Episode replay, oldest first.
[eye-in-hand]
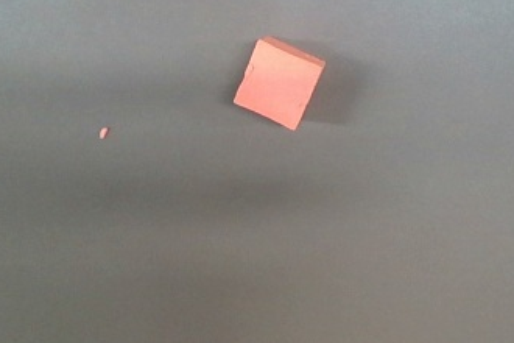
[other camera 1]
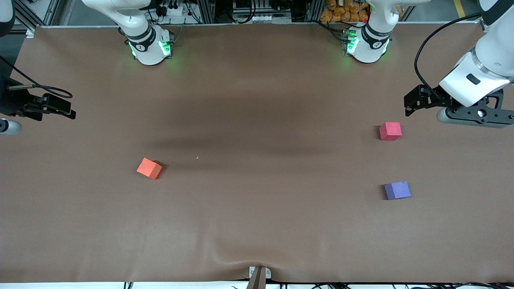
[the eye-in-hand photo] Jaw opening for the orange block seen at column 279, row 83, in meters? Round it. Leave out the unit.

0.06

